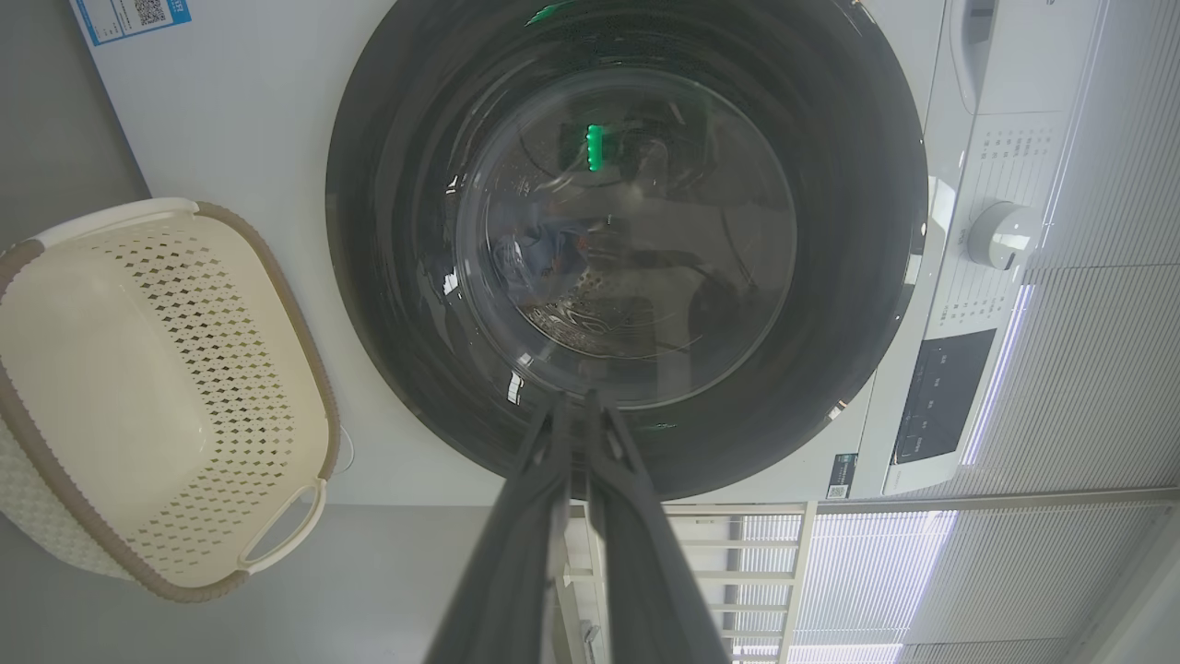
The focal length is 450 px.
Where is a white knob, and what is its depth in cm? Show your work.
Position in the image: (1006, 227)
Edge pixels: (992, 267), (1013, 203)
Size in pixels = sqrt((1013 - 992)**2 + (267 - 203)**2) = 67 px
Real size ~ 6.0 cm
Distance from the camera = focal length * real size / size in pixels = 450 * 6.0 / 67 = 40.3 cm
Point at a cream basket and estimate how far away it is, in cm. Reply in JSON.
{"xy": [170, 430], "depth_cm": 45.4}
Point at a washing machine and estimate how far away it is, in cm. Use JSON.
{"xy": [653, 201], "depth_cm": 43.2}
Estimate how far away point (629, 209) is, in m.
0.44
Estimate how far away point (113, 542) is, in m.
0.29
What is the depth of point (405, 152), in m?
0.38
